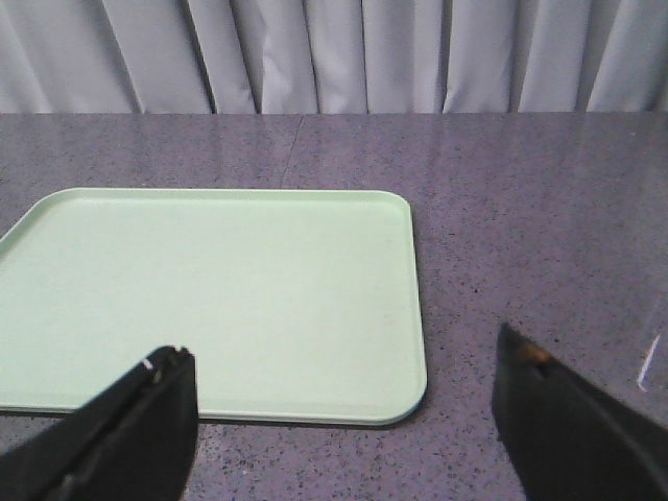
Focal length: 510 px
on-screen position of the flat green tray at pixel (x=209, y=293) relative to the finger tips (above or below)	Above
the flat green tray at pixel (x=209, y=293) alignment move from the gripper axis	Left: 104 millimetres / down: 119 millimetres
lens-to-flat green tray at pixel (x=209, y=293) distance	421 millimetres
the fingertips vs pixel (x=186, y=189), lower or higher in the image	Lower
